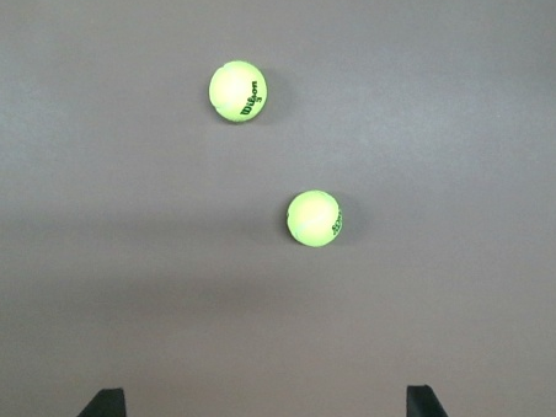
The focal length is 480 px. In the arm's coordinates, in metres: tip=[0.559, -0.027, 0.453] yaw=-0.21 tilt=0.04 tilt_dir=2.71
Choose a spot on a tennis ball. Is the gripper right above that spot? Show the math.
Tennis ball: pixel (239, 90)
Spot straight below the gripper: (297, 235)
Offset right in the image ≈ -0.064 m
Offset up in the image ≈ 0.168 m
Image right, in the arm's axes = (cos(yaw), sin(yaw)) = (cos(-0.21), sin(-0.21)) = (0.978, -0.208)
Image up, in the arm's axes = (-sin(yaw), cos(yaw)) = (0.208, 0.978)
Move = offset right × image right + offset up × image up = -0.064 × (0.978, -0.208) + 0.168 × (0.208, 0.978) = (-0.028, 0.178) m
Goal = tip + move = (0.559, -0.027) + (-0.028, 0.178) = (0.531, 0.151) m
Distance to move = √((-0.028)² + 0.178²) = 0.180 m
Lined up (within 0.02 m)? 0.180 ≥ 0.02, so no
